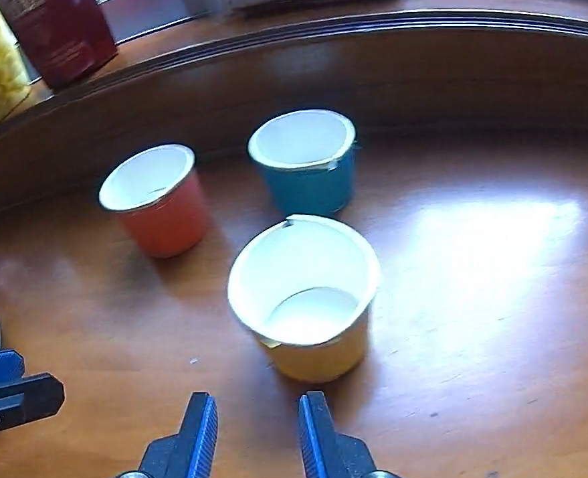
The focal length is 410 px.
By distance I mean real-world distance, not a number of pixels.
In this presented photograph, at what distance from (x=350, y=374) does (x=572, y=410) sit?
0.116 meters

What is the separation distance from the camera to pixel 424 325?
200 millimetres

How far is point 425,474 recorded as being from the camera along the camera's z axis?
0.152 meters

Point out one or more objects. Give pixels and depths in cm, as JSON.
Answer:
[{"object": "table", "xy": [561, 319], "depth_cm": 18.4}]

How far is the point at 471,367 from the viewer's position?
18.0 cm

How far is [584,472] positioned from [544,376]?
53mm

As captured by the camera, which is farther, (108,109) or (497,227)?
(108,109)

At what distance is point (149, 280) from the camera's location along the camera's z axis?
25.9 cm

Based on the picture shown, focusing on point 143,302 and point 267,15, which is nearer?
point 143,302

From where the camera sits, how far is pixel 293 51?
266 millimetres

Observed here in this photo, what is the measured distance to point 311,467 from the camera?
0.088m

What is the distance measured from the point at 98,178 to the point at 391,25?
283 millimetres

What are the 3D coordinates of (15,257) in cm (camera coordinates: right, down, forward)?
(-25.4, 0.9, 31.7)

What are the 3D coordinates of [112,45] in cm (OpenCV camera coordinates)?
(-15.4, -17.8, 31.2)

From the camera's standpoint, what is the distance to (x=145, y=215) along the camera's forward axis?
231 mm

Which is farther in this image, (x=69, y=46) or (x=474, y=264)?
(x=69, y=46)

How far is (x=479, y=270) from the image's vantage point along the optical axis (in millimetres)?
214

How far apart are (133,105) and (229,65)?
0.086m
